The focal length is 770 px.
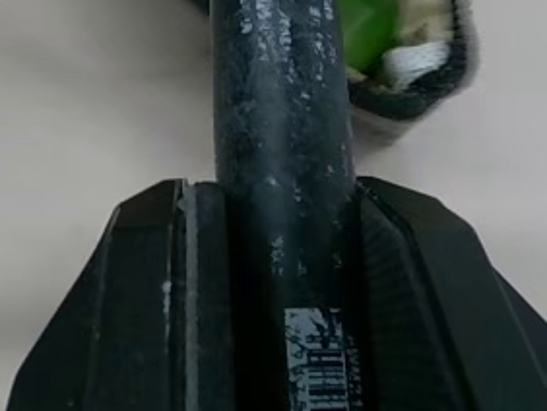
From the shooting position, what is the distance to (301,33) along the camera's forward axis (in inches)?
3.78

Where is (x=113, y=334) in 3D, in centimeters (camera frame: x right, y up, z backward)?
(-1.3, -1.1, -6.4)

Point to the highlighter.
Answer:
(361, 14)

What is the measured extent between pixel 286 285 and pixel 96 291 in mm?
21

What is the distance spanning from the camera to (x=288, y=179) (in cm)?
8.7

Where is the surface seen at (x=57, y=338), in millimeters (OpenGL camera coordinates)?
(-19, -12, -67)

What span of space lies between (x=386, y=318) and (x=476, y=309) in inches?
0.43

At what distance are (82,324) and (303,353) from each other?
2.3 centimetres

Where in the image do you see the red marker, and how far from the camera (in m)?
(278, 26), 0.096 m

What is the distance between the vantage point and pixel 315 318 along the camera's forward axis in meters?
0.081

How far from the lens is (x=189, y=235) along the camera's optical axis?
8.0 centimetres

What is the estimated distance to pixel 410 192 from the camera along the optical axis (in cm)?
9.2

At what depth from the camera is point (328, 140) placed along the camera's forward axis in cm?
9.2

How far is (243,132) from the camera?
0.092 meters

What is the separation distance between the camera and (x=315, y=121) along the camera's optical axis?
0.300 feet
